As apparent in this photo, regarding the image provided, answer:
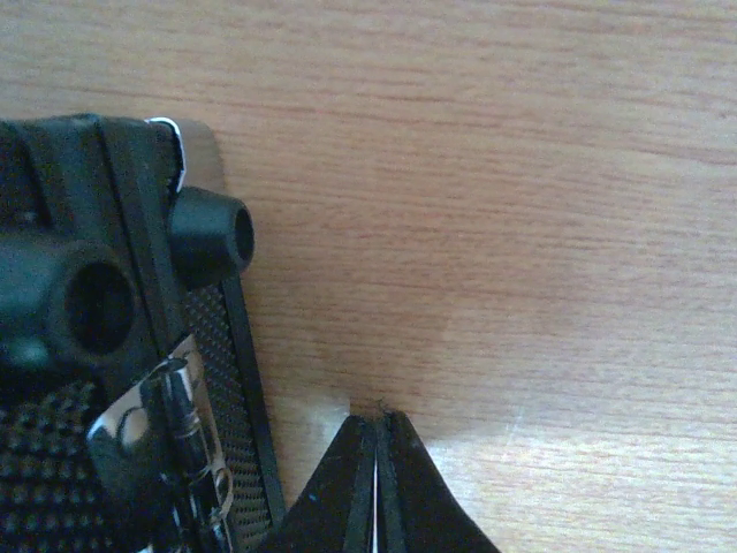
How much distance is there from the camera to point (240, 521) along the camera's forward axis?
0.08 meters

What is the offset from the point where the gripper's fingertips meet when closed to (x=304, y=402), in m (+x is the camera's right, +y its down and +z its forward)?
(-0.015, -0.007, 0.001)

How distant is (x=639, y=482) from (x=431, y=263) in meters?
0.07

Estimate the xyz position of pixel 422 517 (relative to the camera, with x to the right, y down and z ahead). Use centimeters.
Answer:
(0.6, 3.0, 5.5)

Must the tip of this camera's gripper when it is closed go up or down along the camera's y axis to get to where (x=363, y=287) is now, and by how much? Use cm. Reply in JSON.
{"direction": "up", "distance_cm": 3.2}

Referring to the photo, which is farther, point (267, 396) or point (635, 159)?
point (267, 396)

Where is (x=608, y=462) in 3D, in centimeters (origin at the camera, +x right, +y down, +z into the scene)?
(5.0, 3.9, 9.3)

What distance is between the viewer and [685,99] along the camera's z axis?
71mm

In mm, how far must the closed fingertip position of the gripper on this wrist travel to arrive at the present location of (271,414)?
23

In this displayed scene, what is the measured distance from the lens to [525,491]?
0.10 m

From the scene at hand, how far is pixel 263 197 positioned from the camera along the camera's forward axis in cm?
8.3

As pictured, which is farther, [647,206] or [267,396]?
[267,396]

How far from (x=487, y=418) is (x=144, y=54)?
0.309 feet

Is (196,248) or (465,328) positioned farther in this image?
(465,328)

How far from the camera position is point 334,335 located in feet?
0.30

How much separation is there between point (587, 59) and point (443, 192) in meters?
0.03

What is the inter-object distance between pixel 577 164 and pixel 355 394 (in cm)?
6.1

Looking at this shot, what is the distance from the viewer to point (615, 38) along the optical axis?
0.228 feet

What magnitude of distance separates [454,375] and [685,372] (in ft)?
0.14

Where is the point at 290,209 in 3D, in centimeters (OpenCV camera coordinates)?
(-1.4, -1.2, 8.3)

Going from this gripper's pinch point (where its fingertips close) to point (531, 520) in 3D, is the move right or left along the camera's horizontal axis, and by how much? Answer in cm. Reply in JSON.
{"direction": "right", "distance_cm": 3.5}

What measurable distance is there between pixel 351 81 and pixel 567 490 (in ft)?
0.31

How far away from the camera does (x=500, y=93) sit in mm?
74

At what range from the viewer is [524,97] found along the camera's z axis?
0.07 m

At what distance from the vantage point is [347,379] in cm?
9.4
